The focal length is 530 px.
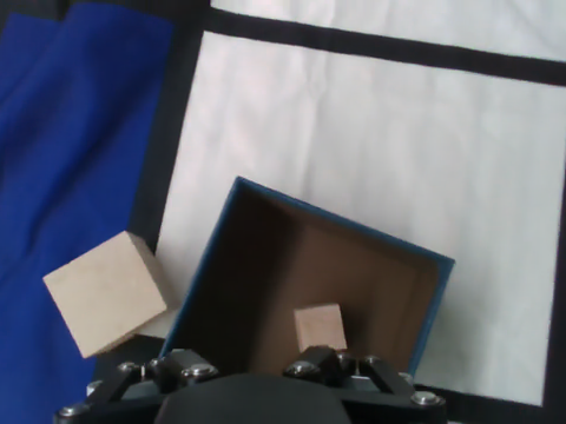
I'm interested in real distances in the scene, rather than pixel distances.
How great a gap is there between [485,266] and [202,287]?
210mm

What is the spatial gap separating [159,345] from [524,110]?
0.332 metres

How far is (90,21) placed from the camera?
41.7 centimetres

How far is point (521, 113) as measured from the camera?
1.395ft

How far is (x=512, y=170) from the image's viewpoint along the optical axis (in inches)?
16.44

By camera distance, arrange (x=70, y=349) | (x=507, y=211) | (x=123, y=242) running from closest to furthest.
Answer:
(x=123, y=242), (x=70, y=349), (x=507, y=211)

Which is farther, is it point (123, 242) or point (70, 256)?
point (70, 256)

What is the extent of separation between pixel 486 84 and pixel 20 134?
14.36 inches

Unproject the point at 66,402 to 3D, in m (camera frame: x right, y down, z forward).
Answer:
(-0.155, 0.136, 0.378)

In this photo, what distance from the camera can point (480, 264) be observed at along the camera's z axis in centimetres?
40.5

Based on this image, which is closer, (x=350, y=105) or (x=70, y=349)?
(x=70, y=349)

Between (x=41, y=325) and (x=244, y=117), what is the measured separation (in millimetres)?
219

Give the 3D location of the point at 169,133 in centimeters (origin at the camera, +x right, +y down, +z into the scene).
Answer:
(-9.0, -6.2, 41.6)

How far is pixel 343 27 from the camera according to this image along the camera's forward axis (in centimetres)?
43.5

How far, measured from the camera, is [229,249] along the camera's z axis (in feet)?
1.310

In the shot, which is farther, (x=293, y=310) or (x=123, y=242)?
(x=293, y=310)

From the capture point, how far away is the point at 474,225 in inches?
16.13

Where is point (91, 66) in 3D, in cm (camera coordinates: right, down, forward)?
(-15.0, -11.4, 41.2)

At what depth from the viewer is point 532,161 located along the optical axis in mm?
419

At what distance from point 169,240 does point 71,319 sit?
9.6 cm

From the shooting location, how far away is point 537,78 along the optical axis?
1.412ft

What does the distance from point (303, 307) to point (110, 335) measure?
0.133 meters

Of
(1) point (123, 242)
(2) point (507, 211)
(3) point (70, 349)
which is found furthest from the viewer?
(2) point (507, 211)
